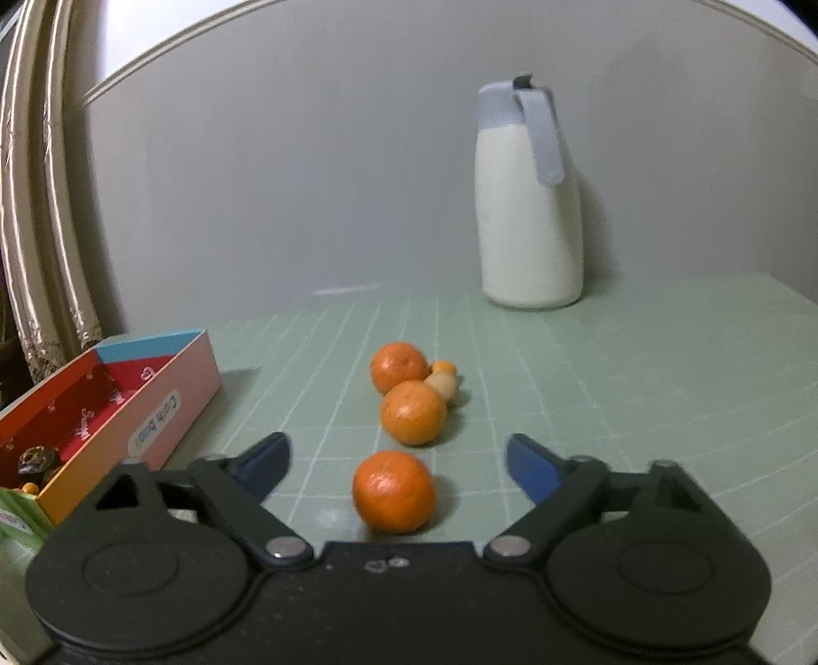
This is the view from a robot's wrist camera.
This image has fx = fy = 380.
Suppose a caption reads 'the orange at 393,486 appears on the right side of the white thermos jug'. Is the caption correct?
no

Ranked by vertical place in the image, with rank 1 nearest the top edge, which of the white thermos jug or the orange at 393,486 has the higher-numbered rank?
the orange

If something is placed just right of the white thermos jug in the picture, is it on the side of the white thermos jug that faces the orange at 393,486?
no

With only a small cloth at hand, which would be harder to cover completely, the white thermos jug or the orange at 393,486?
the white thermos jug

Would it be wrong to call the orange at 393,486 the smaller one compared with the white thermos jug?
no

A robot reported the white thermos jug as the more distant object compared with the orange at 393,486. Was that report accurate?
yes

